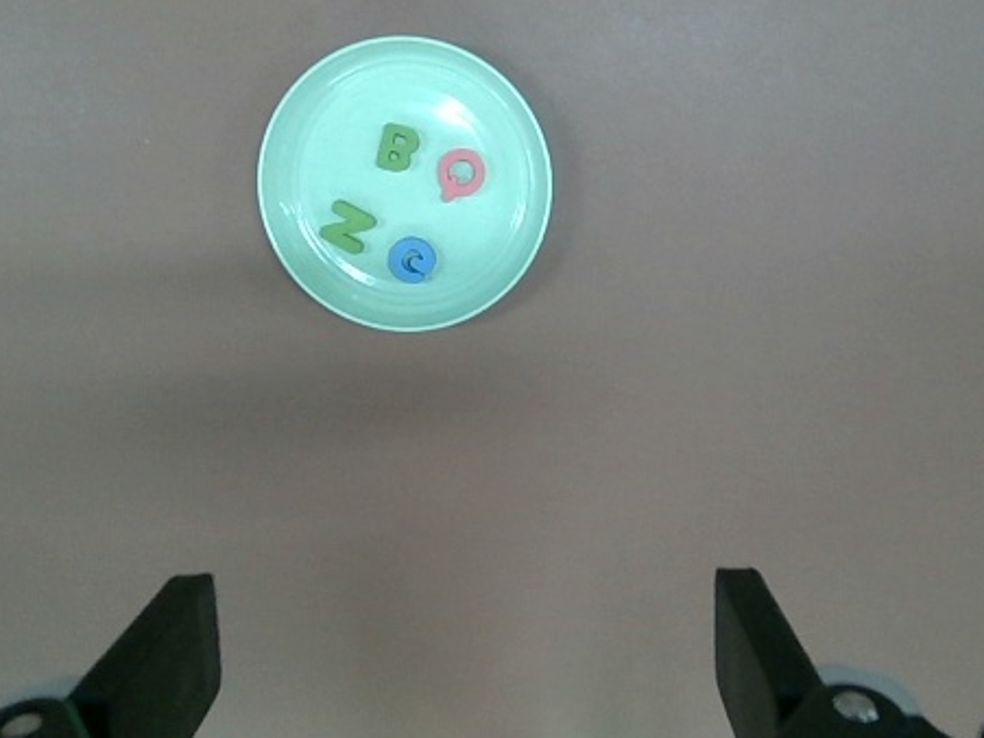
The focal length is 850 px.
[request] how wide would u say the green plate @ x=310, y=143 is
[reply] approximately 19.9 centimetres
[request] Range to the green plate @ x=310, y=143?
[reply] approximately 58.3 centimetres
